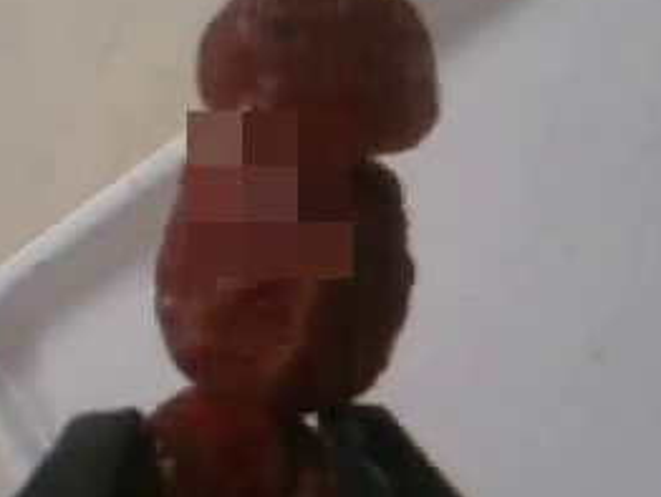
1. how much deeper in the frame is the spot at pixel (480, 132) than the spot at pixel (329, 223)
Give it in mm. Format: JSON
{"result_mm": 173}
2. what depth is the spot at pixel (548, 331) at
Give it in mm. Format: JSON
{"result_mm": 287}
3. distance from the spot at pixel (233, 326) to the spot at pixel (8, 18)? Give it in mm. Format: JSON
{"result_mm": 226}
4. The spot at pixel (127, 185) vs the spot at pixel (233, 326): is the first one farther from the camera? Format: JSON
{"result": true}
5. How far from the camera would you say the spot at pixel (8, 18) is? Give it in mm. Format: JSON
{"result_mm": 311}
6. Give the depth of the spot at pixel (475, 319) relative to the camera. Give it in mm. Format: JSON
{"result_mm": 292}
